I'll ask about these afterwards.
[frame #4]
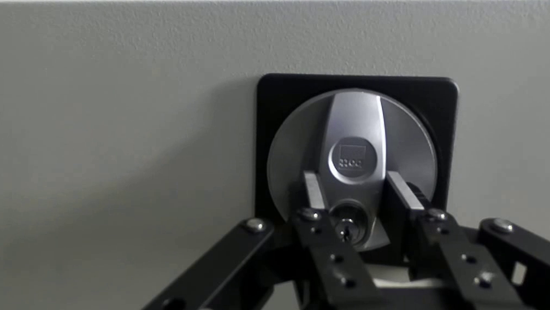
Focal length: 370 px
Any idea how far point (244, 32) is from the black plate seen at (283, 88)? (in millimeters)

37 mm.

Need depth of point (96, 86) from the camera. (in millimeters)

208 mm.

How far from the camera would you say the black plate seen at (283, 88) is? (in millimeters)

186 mm.

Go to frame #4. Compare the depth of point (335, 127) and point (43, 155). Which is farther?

Point (43, 155).

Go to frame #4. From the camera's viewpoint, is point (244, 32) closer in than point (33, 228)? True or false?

True.

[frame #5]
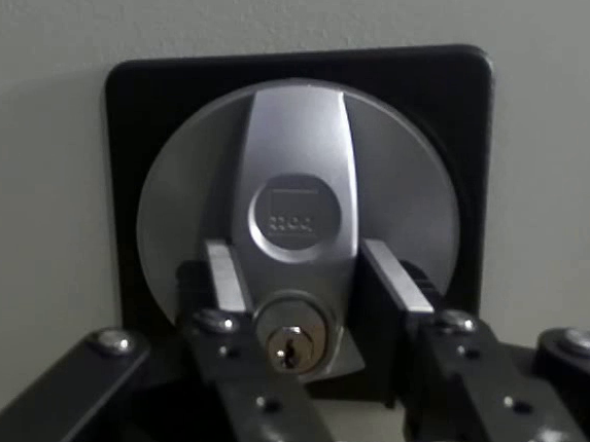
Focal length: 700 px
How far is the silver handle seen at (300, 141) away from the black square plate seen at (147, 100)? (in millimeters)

44 mm.

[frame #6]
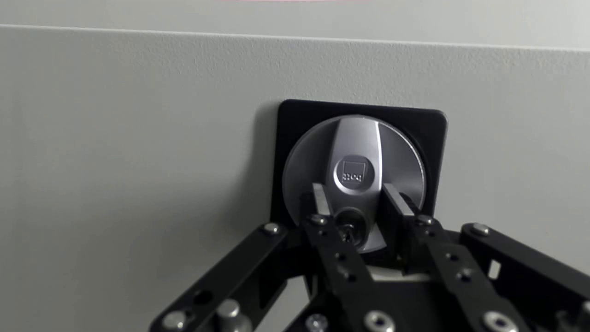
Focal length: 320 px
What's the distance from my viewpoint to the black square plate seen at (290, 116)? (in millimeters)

191 mm.

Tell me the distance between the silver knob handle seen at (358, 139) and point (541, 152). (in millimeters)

120 mm.

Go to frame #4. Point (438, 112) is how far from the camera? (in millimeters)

179 mm.

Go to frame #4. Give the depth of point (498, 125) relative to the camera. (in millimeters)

190 mm.

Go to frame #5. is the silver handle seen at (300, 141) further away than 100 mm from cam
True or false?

True.

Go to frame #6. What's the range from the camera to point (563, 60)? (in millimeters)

191 mm.

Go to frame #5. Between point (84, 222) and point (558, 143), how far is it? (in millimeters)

129 mm.

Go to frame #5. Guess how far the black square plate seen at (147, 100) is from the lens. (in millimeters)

184 mm.

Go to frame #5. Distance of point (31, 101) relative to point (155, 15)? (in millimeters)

42 mm.

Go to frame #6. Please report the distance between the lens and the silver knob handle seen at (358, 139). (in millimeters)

170 mm.

